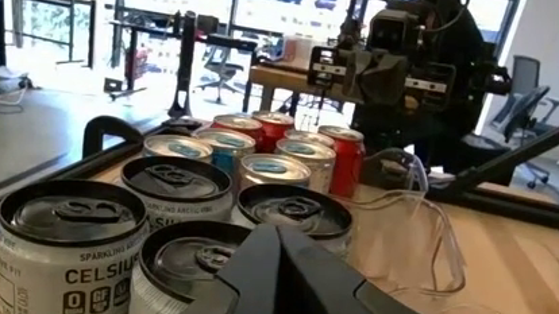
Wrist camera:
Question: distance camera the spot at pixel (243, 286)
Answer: Estimated at 70 millimetres.

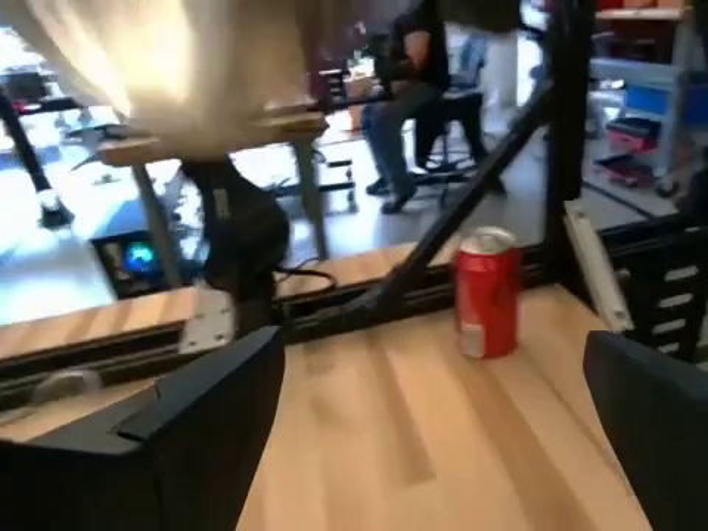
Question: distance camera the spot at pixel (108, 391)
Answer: Estimated at 520 millimetres.

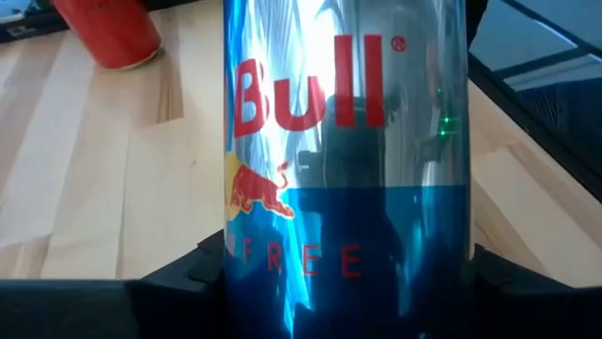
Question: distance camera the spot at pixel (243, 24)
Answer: Estimated at 64 millimetres.

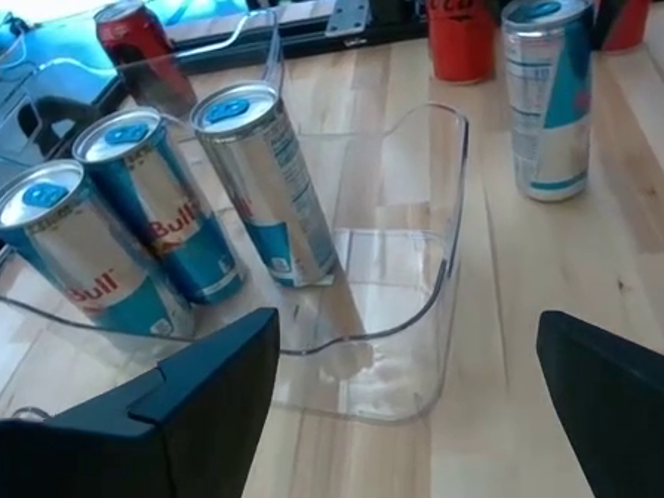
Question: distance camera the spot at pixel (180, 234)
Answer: Estimated at 309 millimetres.

